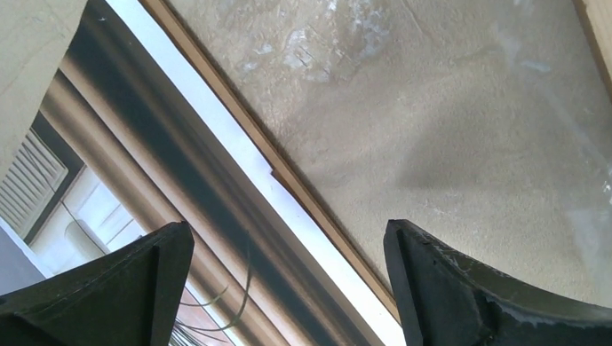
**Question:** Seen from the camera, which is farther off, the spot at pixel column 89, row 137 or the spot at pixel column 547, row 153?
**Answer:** the spot at pixel column 89, row 137

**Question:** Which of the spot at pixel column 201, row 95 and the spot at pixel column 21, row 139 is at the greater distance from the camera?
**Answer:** the spot at pixel column 21, row 139

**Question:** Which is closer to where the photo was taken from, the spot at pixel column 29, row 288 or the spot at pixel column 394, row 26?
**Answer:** the spot at pixel column 29, row 288

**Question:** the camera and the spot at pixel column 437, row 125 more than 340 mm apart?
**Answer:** no

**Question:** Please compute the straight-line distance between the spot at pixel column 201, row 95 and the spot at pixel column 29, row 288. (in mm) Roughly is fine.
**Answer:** 120 mm

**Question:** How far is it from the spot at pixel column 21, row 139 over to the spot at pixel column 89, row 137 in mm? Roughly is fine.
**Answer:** 90 mm

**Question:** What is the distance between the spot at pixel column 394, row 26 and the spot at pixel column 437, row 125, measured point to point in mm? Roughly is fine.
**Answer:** 41 mm

